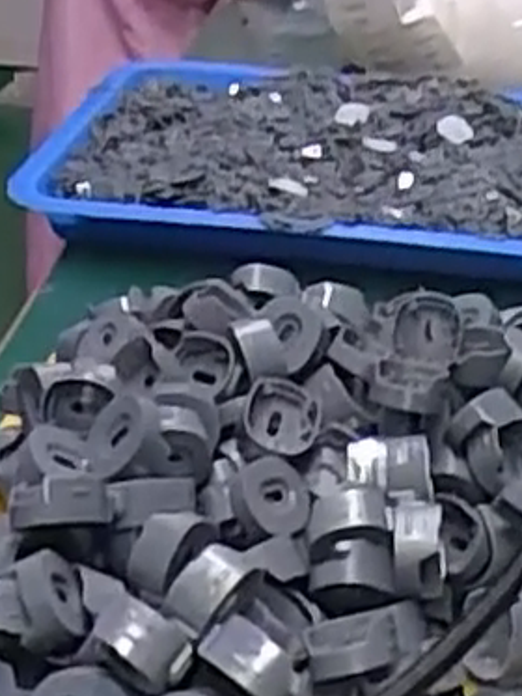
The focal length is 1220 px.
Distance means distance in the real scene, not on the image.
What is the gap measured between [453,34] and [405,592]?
21.64 inches

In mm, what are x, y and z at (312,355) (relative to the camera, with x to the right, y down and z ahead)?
(18, 3, 431)

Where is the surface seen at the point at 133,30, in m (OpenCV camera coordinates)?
(-0.139, -0.349, 1.370)

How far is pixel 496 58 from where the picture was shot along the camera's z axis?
83.3 cm

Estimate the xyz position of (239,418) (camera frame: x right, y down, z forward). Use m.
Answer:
(-0.007, 0.023, 0.404)

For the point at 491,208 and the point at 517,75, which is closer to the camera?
the point at 491,208

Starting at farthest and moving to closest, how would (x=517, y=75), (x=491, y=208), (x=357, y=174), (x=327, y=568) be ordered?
(x=517, y=75)
(x=357, y=174)
(x=491, y=208)
(x=327, y=568)

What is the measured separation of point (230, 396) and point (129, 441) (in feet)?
0.155

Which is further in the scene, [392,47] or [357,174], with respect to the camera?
[392,47]

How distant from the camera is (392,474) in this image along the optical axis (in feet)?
1.254

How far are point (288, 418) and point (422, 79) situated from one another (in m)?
0.455

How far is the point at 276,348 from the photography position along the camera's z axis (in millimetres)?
430

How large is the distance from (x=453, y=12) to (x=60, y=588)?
0.594 m

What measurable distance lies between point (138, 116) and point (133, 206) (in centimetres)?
16.3

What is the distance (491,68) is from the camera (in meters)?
0.836

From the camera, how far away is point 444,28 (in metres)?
0.823

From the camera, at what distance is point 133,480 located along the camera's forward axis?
37.6 cm

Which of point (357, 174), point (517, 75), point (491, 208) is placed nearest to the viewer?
point (491, 208)

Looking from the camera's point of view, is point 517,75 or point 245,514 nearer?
point 245,514

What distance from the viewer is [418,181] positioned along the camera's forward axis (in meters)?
0.691

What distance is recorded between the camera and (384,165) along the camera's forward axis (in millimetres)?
718

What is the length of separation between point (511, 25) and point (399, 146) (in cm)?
16.0

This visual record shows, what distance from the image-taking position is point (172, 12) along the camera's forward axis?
1303 millimetres
